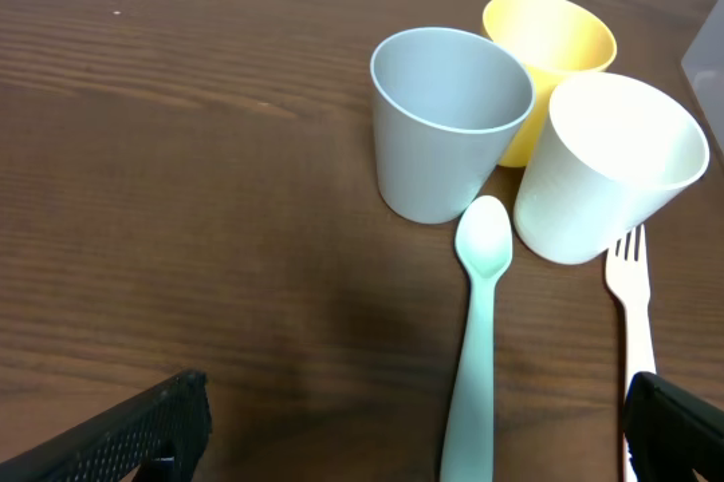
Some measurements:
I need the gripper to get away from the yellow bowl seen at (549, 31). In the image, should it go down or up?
Down.
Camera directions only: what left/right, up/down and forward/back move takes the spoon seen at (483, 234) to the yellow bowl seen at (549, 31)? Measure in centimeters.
Right by 4.4cm, then up by 12.5cm, then forward by 1.8cm.
